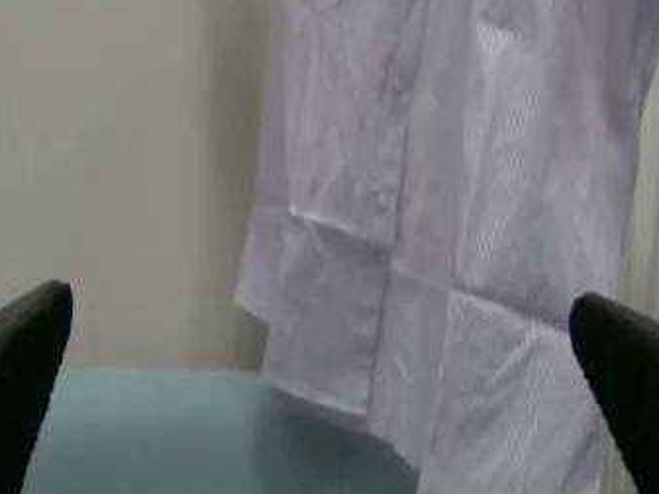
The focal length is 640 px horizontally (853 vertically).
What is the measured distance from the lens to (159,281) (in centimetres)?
74.0

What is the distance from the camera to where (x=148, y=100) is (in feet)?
2.362

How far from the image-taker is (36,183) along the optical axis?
0.615m

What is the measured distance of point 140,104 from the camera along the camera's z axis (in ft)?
2.331

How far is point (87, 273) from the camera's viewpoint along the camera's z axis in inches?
26.16

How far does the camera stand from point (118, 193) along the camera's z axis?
69.3 centimetres

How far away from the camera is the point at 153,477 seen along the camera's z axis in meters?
0.588

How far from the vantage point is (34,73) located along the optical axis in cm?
61.1
